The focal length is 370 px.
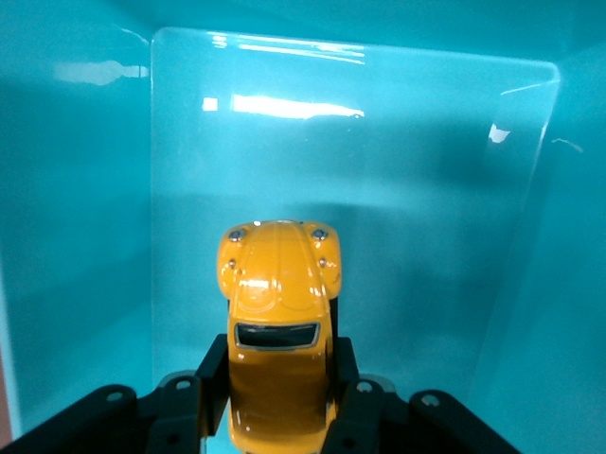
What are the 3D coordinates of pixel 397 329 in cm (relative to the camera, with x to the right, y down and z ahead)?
(5.8, 6.3, 23.4)

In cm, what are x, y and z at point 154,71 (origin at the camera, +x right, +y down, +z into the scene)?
(-8.7, -9.2, 21.0)

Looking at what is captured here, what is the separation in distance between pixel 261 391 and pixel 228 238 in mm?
55

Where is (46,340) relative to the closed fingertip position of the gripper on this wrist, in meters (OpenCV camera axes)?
(-0.107, -0.012, 0.001)

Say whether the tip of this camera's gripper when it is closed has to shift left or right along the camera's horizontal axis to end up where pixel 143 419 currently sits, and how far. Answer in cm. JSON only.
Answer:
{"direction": "left", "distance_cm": 3.7}

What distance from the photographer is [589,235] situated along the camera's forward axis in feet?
0.514

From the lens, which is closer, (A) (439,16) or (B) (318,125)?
(A) (439,16)

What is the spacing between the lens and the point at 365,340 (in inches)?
9.46

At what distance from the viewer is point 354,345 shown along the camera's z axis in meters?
0.242

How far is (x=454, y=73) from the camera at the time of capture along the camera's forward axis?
0.190 meters

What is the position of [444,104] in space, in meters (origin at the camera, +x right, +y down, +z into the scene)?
(0.074, -0.068, 0.195)

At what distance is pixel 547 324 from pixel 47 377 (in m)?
0.239

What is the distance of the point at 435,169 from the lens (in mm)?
205

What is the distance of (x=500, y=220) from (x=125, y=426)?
0.663ft

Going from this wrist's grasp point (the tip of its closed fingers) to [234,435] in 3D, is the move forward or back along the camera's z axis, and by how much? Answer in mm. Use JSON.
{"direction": "back", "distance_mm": 32}

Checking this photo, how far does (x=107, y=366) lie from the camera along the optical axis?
21.1 centimetres

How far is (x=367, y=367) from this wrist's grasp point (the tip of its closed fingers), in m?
0.100

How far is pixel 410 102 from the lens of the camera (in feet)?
0.648

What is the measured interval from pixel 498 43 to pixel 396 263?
0.125 meters

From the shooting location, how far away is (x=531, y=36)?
0.508 feet

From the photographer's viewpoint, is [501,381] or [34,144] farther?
[501,381]

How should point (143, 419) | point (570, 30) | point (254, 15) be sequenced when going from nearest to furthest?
point (143, 419) < point (570, 30) < point (254, 15)

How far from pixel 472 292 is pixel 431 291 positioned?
0.024 m

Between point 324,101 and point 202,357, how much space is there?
19.0cm

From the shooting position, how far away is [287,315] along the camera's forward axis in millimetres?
124

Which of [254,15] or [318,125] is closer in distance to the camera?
[254,15]

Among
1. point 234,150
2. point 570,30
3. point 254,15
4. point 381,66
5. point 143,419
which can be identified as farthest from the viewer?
point 234,150
